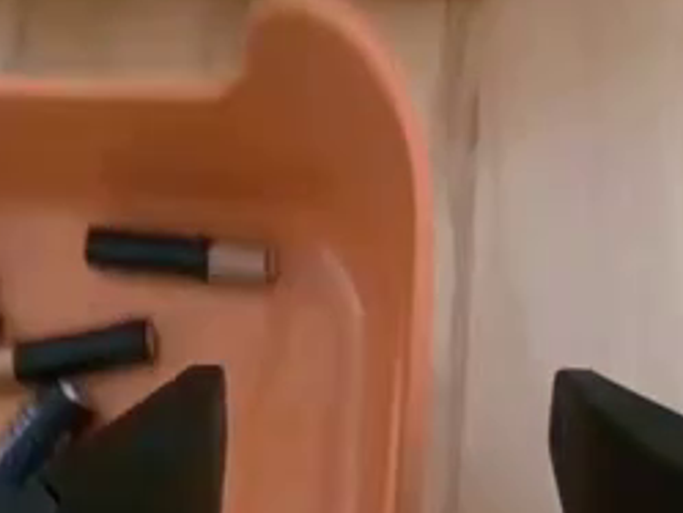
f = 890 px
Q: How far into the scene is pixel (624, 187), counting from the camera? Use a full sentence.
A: The camera is separated from pixel (624, 187) by 0.190 m.
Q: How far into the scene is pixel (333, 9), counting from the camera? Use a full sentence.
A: The camera is separated from pixel (333, 9) by 0.125 m.
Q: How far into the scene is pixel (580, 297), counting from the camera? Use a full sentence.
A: The camera is separated from pixel (580, 297) by 0.185 m.
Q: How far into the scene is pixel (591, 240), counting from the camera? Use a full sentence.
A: The camera is separated from pixel (591, 240) by 0.188 m.
